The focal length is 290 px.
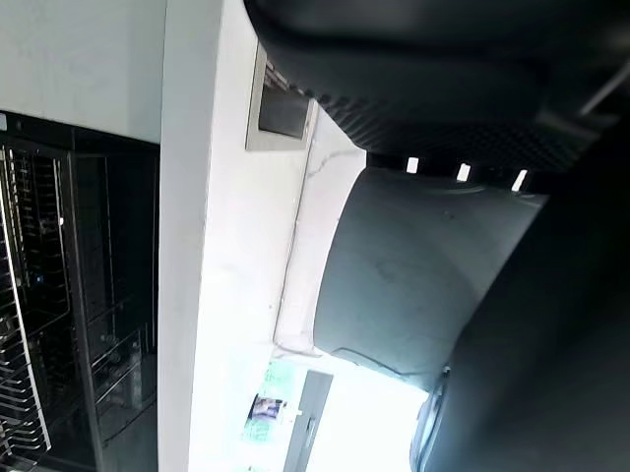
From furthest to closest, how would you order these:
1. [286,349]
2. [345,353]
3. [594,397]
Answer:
[286,349], [345,353], [594,397]

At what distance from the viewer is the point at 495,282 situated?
6.9 cm

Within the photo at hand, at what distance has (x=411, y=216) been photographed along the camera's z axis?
8.1cm

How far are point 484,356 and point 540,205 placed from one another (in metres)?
0.036

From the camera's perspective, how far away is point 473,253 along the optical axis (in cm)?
7.8

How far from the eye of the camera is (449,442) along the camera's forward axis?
6.3cm

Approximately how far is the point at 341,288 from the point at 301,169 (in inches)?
17.66

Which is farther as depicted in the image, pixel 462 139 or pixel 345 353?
pixel 345 353

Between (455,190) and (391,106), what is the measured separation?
33 mm

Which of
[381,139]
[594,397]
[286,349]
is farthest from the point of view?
[286,349]

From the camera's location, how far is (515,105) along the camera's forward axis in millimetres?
47

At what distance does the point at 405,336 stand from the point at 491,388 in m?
0.028

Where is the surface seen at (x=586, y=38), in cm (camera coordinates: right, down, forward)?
(3.2, -2.6, 3.6)

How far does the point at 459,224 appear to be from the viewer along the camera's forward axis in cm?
7.7

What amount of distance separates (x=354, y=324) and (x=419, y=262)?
2.8 centimetres

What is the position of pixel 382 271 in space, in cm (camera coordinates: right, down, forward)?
(1.6, 0.6, 8.4)

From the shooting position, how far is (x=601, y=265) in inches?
1.76

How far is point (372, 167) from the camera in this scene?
8.8 cm

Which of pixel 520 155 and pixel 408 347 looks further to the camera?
pixel 408 347

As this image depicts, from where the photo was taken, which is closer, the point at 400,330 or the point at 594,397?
the point at 594,397

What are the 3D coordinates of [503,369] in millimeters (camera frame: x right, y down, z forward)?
(34, 23, 56)

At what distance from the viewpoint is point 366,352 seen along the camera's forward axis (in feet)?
0.302

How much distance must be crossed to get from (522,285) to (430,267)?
0.084 ft
